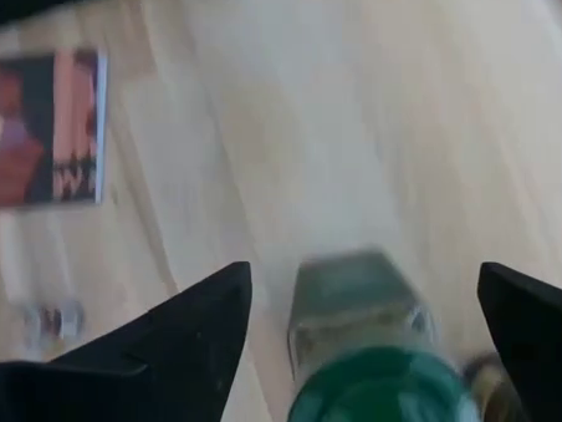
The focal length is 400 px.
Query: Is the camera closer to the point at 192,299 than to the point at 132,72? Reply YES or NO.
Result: YES
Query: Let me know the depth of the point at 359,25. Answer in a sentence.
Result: That's 230 millimetres.
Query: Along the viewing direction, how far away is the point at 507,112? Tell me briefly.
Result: Roughly 241 millimetres from the viewpoint.
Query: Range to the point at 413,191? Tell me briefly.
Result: 204 millimetres from the camera.
